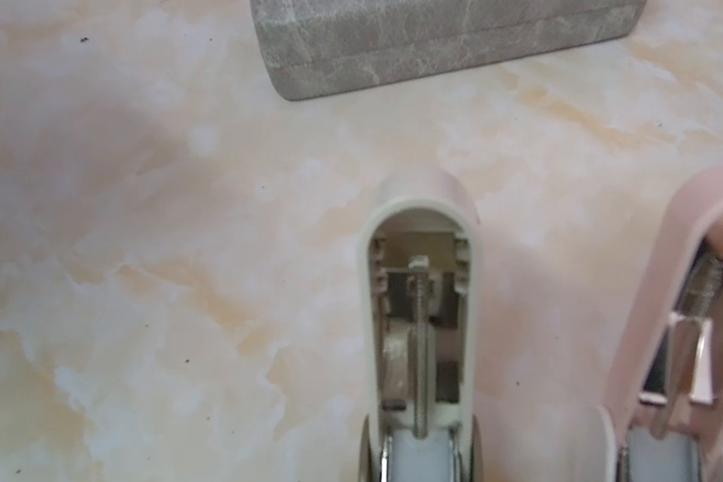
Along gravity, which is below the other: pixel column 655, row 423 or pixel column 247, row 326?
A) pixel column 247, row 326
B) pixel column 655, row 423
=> A)
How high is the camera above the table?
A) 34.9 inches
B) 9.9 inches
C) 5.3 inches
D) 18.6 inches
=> C)
